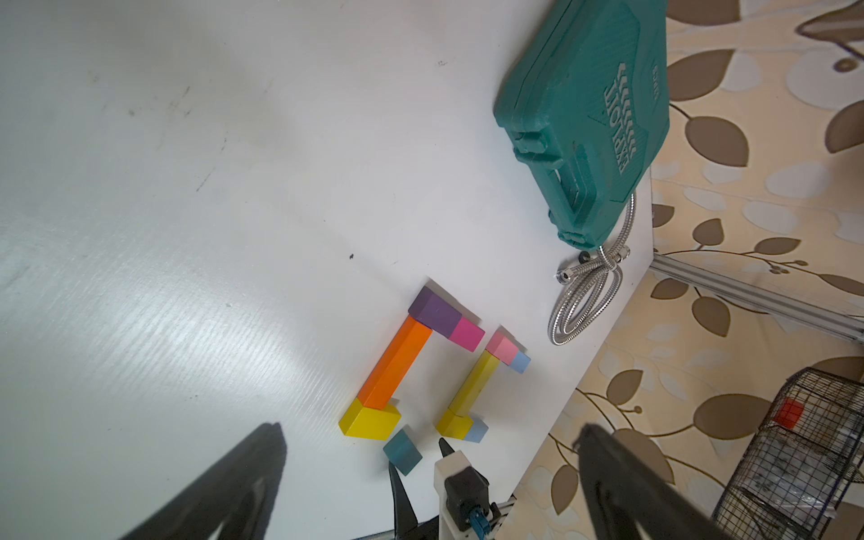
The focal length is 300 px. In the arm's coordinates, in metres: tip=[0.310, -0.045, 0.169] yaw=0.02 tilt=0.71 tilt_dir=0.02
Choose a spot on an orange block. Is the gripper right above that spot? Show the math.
Orange block: at (397, 358)
Going straight down, the gripper lands at: (278, 265)
Offset right in the picture ≈ 0.078 m
Offset up in the picture ≈ -0.112 m
Picture right, in the arm's axes = (cos(yaw), sin(yaw)) = (cos(0.02), sin(0.02)) = (1.000, 0.020)
Picture up, in the arm's axes = (-sin(yaw), cos(yaw)) = (-0.020, 1.000)
Move = offset right × picture right + offset up × picture up = 0.078 × (1.000, 0.020) + (-0.112) × (-0.020, 1.000) = (0.080, -0.110) m
Goal = tip + move = (0.310, -0.045) + (0.080, -0.110) = (0.390, -0.155) m
Length of the move = √(0.080² + (-0.110)²) = 0.136 m
Lined up (within 0.02 m)? 0.136 ≥ 0.02, so no
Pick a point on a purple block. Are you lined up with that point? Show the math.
Purple block: at (430, 310)
Going straight down, the gripper lands at: (278, 265)
Offset right in the picture ≈ 0.115 m
Offset up in the picture ≈ -0.074 m
Picture right, in the arm's axes = (cos(yaw), sin(yaw)) = (cos(0.02), sin(0.02)) = (1.000, 0.020)
Picture up, in the arm's axes = (-sin(yaw), cos(yaw)) = (-0.020, 1.000)
Move = offset right × picture right + offset up × picture up = 0.115 × (1.000, 0.020) + (-0.074) × (-0.020, 1.000) = (0.116, -0.072) m
Goal = tip + move = (0.310, -0.045) + (0.116, -0.072) = (0.426, -0.117) m
Length of the move = √(0.116² + (-0.072)²) = 0.137 m
Lined up (within 0.02 m)? 0.137 ≥ 0.02, so no
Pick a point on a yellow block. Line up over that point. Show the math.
Yellow block: at (364, 422)
Going straight down, the gripper lands at: (278, 265)
Offset right in the picture ≈ 0.038 m
Offset up in the picture ≈ -0.164 m
Picture right, in the arm's axes = (cos(yaw), sin(yaw)) = (cos(0.02), sin(0.02)) = (1.000, 0.020)
Picture up, in the arm's axes = (-sin(yaw), cos(yaw)) = (-0.020, 1.000)
Move = offset right × picture right + offset up × picture up = 0.038 × (1.000, 0.020) + (-0.164) × (-0.020, 1.000) = (0.041, -0.163) m
Goal = tip + move = (0.310, -0.045) + (0.041, -0.163) = (0.351, -0.208) m
Length of the move = √(0.041² + (-0.163)²) = 0.168 m
Lined up before the move (within 0.02 m)? 0.168 ≥ 0.02, so no
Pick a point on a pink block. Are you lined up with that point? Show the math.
Pink block: at (466, 336)
Going straight down, the gripper lands at: (278, 265)
Offset right in the picture ≈ 0.166 m
Offset up in the picture ≈ -0.129 m
Picture right, in the arm's axes = (cos(yaw), sin(yaw)) = (cos(0.02), sin(0.02)) = (1.000, 0.020)
Picture up, in the arm's axes = (-sin(yaw), cos(yaw)) = (-0.020, 1.000)
Move = offset right × picture right + offset up × picture up = 0.166 × (1.000, 0.020) + (-0.129) × (-0.020, 1.000) = (0.169, -0.126) m
Goal = tip + move = (0.310, -0.045) + (0.169, -0.126) = (0.479, -0.171) m
Length of the move = √(0.169² + (-0.126)²) = 0.211 m
Lined up (within 0.02 m)? 0.211 ≥ 0.02, so no
